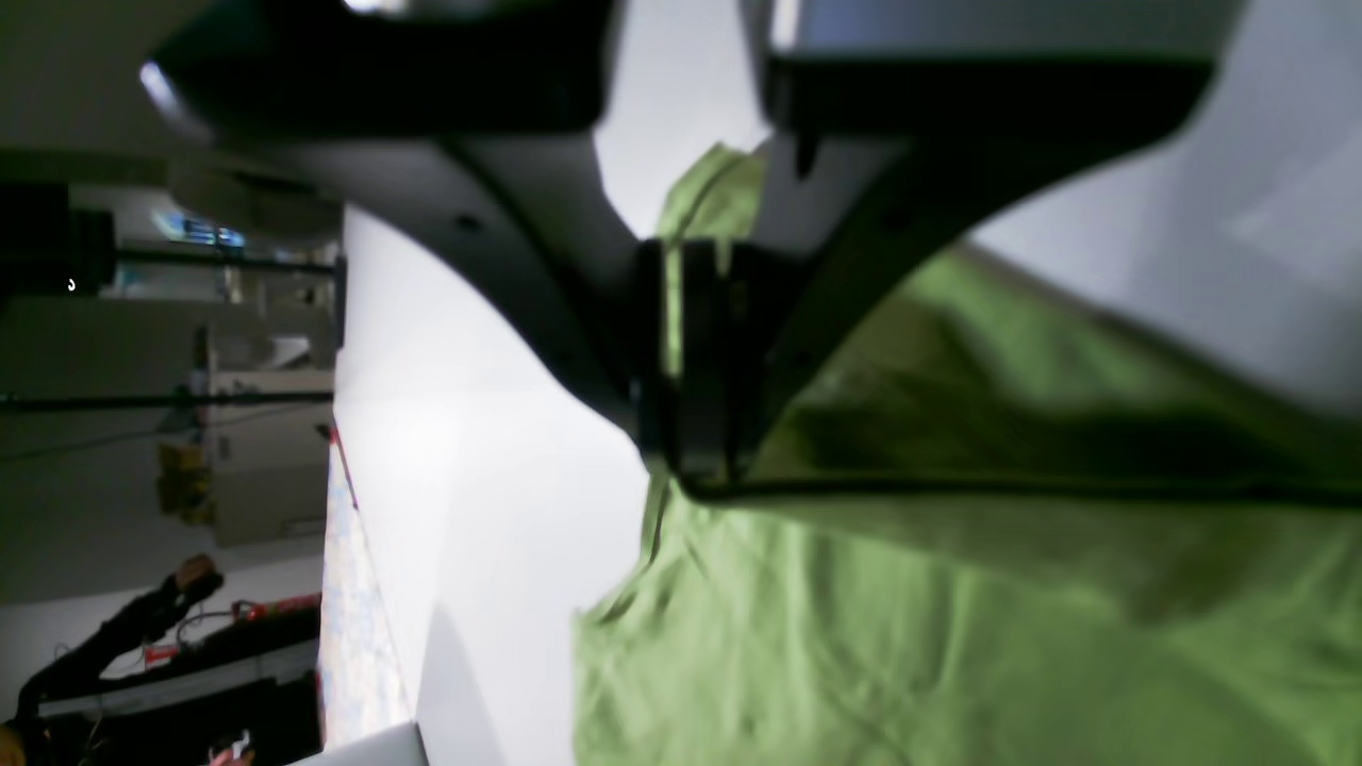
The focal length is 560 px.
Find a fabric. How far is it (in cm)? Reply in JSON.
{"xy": [1024, 620], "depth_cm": 13.0}
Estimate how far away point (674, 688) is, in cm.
24.6
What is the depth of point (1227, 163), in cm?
10.7
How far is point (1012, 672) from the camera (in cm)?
13.3
